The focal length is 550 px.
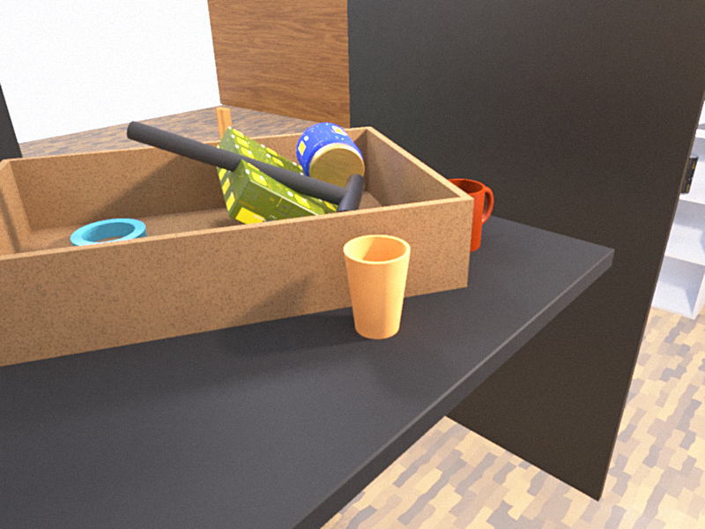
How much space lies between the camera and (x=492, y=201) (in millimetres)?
839

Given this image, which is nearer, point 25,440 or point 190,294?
point 25,440

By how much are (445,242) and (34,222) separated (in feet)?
2.205

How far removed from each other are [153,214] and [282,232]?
0.435 metres

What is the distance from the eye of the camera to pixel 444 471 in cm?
138.7

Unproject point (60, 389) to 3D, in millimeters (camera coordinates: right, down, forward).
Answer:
(-290, 124, 548)

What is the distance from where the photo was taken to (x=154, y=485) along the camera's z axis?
440 millimetres

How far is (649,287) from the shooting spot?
1.040 m

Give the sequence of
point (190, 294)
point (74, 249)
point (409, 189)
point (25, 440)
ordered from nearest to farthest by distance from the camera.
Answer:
point (25, 440)
point (74, 249)
point (190, 294)
point (409, 189)

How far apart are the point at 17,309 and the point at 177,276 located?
160 millimetres

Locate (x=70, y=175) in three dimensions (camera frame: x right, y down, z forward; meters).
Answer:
(-0.452, -0.143, 0.885)

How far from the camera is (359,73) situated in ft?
4.417

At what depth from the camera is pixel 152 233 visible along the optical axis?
2.904 feet

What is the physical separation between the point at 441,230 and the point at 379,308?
0.140m

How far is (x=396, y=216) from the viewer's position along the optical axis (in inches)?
25.21

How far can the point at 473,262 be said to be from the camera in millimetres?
776

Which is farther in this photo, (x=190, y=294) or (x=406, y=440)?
(x=190, y=294)

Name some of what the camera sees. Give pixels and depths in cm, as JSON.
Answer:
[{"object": "jar", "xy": [329, 154], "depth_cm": 78.2}, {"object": "cup", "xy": [376, 283], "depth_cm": 57.3}, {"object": "hammer", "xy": [233, 160], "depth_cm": 71.6}]
